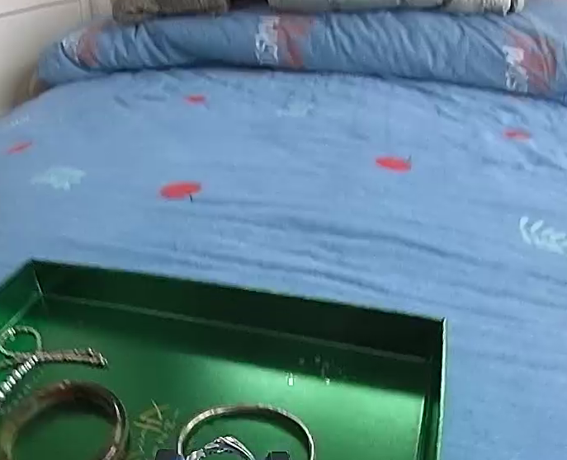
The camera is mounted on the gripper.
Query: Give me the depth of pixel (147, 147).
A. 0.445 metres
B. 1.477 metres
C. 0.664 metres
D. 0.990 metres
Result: C.
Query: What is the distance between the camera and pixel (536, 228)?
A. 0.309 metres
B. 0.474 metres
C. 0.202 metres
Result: B.
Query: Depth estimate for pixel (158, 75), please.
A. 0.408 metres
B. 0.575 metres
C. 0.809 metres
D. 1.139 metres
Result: D.
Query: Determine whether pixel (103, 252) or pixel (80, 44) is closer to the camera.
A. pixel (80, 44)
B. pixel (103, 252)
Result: B.
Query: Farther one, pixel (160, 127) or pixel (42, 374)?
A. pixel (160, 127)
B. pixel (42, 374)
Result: A.
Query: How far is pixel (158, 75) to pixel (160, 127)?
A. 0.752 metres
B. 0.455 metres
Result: B.
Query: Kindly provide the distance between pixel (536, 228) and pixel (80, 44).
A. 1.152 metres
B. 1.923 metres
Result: A.
